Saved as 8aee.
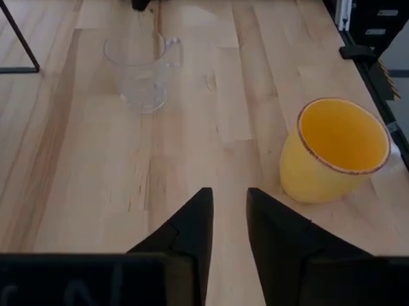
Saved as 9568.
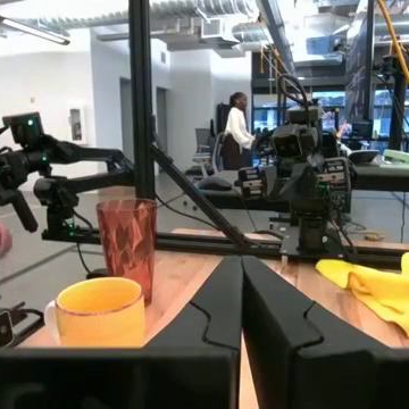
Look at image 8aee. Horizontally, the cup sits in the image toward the right.
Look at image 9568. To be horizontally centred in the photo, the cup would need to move right.
